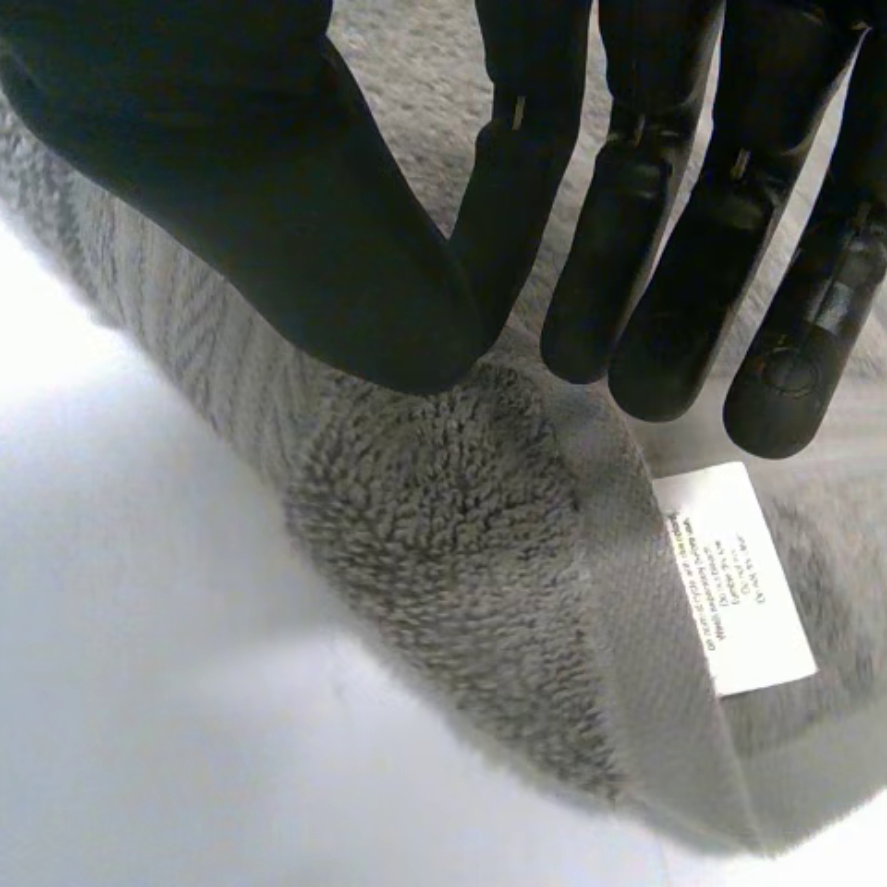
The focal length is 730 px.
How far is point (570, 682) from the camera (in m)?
0.133
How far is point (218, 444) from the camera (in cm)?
11.8
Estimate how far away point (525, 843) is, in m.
0.121
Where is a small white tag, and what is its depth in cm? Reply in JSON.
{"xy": [730, 568], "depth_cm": 17.1}
